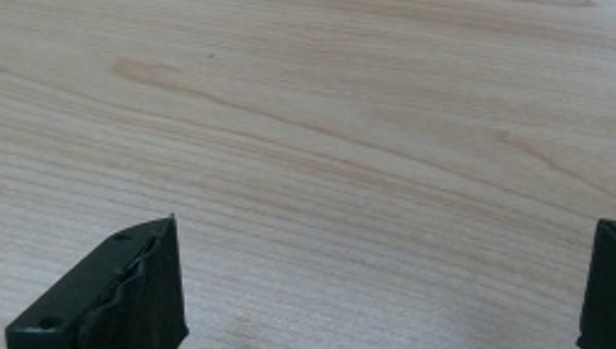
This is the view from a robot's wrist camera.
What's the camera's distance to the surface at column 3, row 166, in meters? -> around 0.153 m
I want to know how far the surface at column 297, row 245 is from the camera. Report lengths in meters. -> around 0.137 m
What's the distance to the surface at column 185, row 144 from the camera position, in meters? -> around 0.153 m
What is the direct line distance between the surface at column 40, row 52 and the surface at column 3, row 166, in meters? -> around 0.040 m
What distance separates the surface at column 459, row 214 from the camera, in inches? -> around 5.4 in
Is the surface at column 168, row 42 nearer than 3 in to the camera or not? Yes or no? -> no
